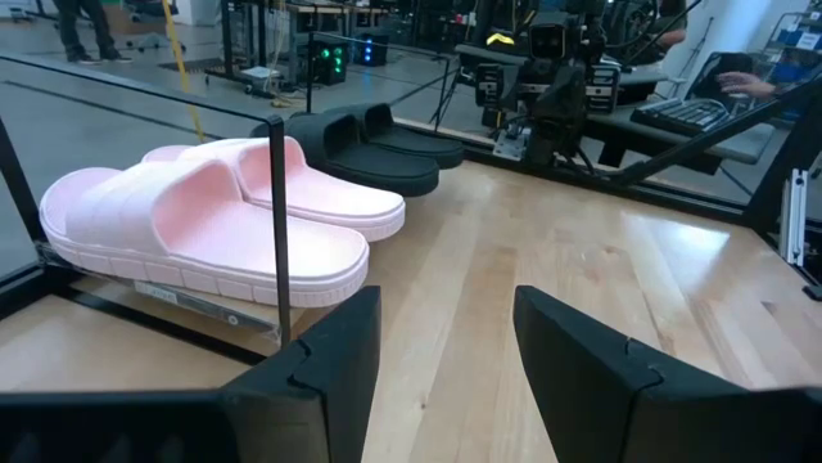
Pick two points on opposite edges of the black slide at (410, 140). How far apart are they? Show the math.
Real size ≈ 16.3 cm
Edge pixels: (345, 106), (457, 165)
Size in pixels = √((457 - 345)² + (165 - 106)²) = 127 px
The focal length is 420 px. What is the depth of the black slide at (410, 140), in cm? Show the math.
Distance from the camera = focal length · real size / size in pixels = 420 · 16.3 / 127 = 53.9 cm
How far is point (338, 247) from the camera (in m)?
0.301
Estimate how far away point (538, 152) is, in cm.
72.9
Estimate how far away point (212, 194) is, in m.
0.320
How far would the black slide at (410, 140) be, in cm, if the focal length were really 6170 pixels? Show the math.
Distance from the camera = focal length · real size / size in pixels = 6170 · 16.3 / 127 = 791.9 cm
